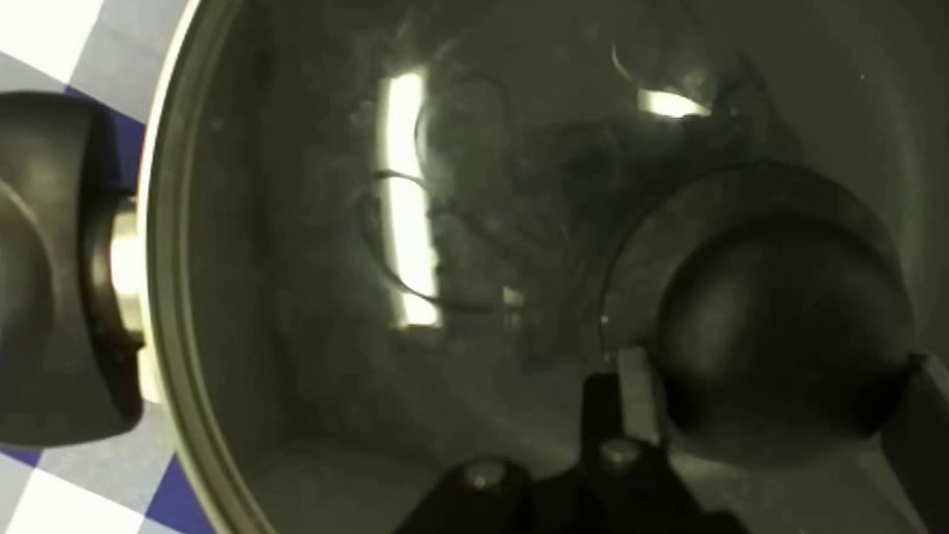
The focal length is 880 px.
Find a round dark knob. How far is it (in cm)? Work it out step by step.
Location: (783, 313)
Endpoints: (658, 373), (909, 308)
Size in the image = sqrt((909 - 658)**2 + (373 - 308)**2) = 259 px
Actual size ~ 4.7 cm
Depth = focal length * actual size / size in the image = 880 * 4.7 / 259 = 16.0 cm
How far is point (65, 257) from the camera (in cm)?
19.3
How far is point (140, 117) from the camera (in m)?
0.291
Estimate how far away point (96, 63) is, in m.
0.286
